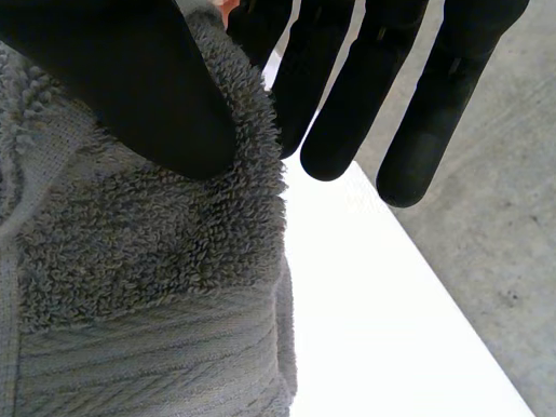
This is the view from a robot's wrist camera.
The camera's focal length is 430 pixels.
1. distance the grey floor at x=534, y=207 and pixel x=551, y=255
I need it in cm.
Approximately 7.0 cm
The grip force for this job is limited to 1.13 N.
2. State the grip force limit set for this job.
The grip force limit is 1.13 N.
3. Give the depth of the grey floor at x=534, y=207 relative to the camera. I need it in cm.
Approximately 61.7 cm
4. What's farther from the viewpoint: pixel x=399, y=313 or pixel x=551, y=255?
Pixel x=551, y=255
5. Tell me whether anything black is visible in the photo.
Yes, something black is visible at the top of the photo.
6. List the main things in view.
Grey towel, black gripper fingers, white surface, grey floor
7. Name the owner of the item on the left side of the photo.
Can't tell from the photo
